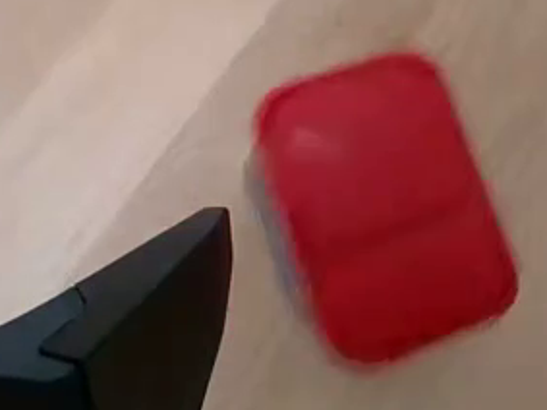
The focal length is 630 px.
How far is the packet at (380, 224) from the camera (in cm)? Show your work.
Real size ≈ 6.5 cm
Endpoints: (322, 73), (427, 345)
Apparent size = √((427 - 322)² + (345 - 73)²) = 292 px
Depth = focal length × real size / apparent size = 630 × 6.5 / 292 = 14.0 cm
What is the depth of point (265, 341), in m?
0.20
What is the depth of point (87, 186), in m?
0.20
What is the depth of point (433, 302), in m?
0.14
